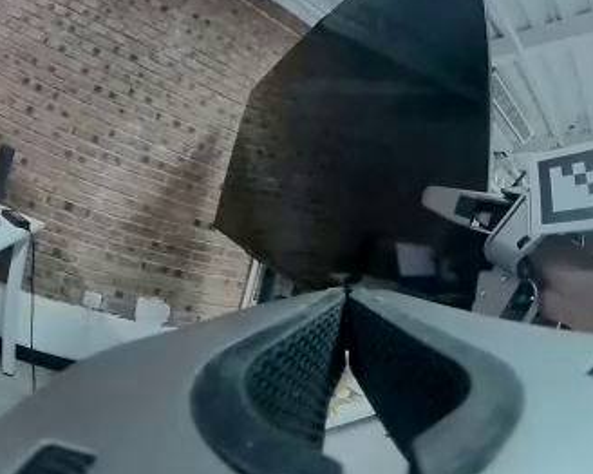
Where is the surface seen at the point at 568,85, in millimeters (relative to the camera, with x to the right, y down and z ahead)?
(2473, -1214, 1472)

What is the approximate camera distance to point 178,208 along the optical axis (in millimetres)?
1450

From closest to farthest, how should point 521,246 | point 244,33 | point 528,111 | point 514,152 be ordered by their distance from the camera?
point 521,246 → point 244,33 → point 528,111 → point 514,152

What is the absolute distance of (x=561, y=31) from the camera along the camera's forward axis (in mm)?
953

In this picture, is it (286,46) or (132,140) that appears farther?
(286,46)

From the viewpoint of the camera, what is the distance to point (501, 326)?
0.072 m

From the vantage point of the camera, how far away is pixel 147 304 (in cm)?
145.8

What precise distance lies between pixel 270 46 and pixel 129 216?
4.349ft

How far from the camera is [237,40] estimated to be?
1.387m

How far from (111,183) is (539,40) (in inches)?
111.73

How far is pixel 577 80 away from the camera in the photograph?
1.358 meters

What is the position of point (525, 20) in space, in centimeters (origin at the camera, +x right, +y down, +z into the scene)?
(161.2, -143.8, 109.6)

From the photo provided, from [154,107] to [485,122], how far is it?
153.0 centimetres

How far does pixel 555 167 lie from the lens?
136mm

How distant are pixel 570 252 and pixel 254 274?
1.588m

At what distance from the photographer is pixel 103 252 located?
1307mm

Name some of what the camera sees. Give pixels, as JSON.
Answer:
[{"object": "screen", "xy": [375, 132]}]

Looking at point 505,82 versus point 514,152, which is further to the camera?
point 514,152
